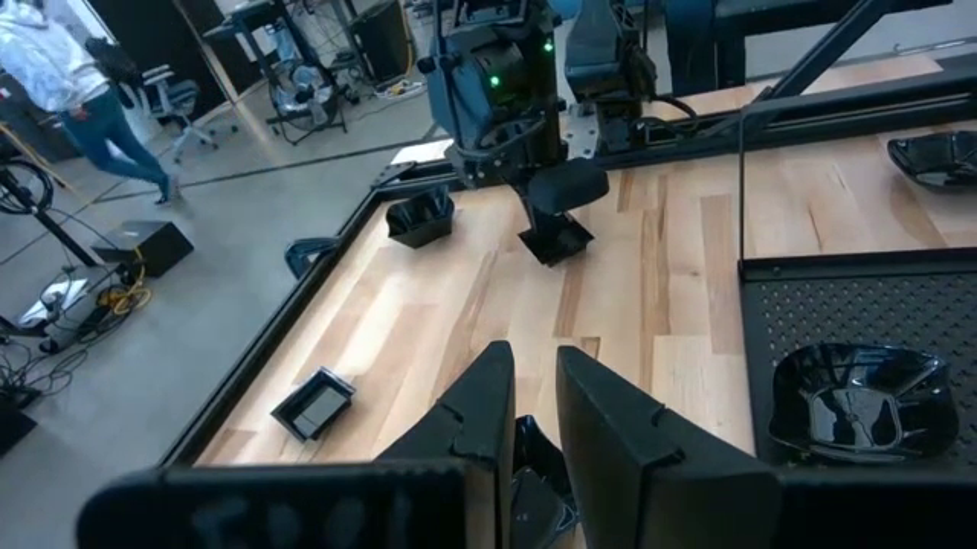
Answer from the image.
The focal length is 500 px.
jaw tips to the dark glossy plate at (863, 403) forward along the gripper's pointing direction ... 16.8 cm
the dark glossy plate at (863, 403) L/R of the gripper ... Right
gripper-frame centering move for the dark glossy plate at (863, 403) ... Right: 22.3 cm; down: 12.4 cm
